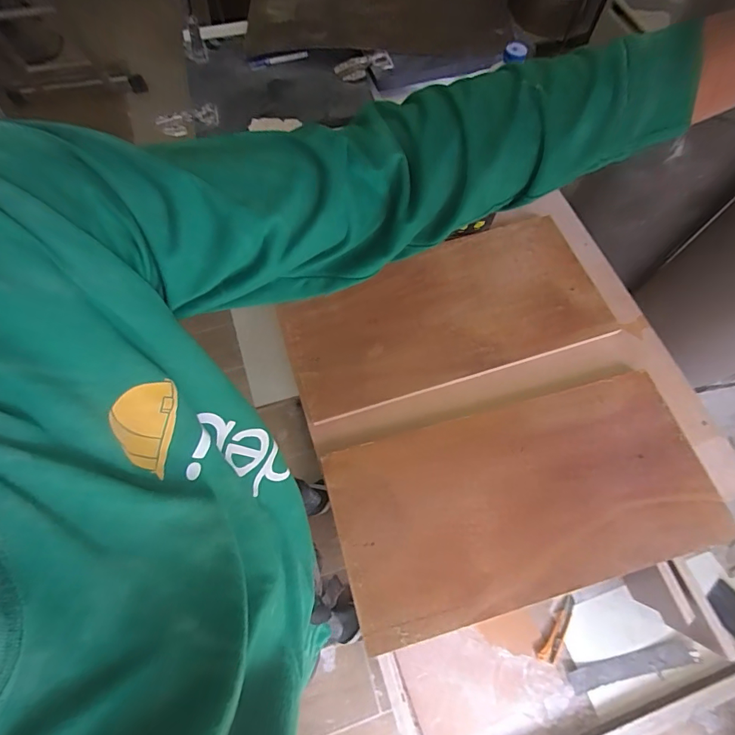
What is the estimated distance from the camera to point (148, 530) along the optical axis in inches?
9.70

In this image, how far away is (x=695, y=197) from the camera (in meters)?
0.95

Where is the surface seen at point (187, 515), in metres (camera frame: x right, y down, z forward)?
(-0.116, 0.095, 0.276)

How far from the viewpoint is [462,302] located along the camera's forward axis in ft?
2.35

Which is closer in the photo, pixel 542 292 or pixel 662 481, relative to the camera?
pixel 662 481

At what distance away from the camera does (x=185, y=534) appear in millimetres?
275

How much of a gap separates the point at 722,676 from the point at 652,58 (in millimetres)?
1207

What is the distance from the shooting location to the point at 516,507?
59.0cm

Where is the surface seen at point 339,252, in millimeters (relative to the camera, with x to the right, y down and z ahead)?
(-20, -85, 315)

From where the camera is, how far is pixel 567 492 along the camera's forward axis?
596 mm

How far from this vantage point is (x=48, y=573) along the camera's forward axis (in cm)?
19.2

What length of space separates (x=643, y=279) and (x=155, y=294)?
1.26 metres

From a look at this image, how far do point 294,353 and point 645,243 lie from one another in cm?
95.8

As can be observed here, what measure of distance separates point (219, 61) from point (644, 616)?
1.48 m

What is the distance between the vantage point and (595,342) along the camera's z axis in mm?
693

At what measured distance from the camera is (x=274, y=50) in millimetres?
835

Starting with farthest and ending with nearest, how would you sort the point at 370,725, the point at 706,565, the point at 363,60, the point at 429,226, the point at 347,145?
the point at 370,725, the point at 706,565, the point at 363,60, the point at 429,226, the point at 347,145

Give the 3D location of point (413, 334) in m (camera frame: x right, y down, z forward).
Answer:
(0.074, -0.053, 0.693)

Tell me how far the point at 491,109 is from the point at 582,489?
51.4 centimetres

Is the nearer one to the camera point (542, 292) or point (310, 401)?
point (310, 401)

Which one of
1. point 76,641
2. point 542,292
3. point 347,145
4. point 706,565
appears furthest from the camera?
point 706,565

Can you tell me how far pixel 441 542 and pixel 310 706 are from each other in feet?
3.16

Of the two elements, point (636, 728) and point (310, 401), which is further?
point (636, 728)
